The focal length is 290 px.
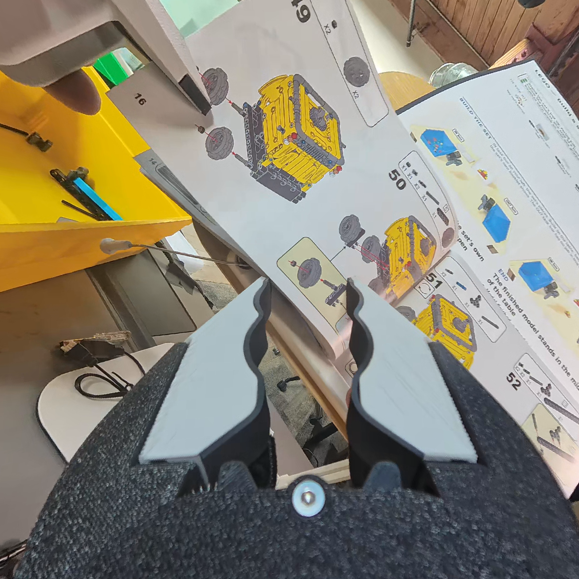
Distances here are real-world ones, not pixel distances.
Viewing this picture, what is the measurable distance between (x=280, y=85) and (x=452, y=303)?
0.172m

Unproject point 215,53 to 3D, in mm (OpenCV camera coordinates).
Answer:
(-32, -106, 144)

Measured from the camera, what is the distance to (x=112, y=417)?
0.071 metres

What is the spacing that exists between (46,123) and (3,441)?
360mm

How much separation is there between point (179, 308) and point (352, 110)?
1.056 ft

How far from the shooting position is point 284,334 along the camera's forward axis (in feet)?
0.578

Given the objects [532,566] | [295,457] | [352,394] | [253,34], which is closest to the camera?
[532,566]

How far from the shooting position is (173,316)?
38.1 centimetres

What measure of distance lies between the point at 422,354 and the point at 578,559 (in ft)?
0.163

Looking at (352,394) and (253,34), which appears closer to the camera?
(352,394)

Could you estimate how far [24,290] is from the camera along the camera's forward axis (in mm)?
247

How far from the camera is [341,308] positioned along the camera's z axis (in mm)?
159

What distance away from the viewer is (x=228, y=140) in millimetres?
150

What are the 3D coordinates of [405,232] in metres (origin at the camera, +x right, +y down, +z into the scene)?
(0.075, -0.035, 0.183)

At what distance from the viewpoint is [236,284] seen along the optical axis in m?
0.194

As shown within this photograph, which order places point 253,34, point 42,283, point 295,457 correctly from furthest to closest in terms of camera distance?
point 295,457, point 42,283, point 253,34

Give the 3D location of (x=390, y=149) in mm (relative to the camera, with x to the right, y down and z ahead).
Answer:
(62, -84, 179)

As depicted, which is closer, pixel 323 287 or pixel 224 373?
pixel 224 373

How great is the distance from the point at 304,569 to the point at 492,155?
311mm

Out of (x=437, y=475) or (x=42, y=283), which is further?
(x=42, y=283)

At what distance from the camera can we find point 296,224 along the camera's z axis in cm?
15.8

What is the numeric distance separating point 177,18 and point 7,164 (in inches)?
235.96

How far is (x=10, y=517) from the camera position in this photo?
6.06 inches
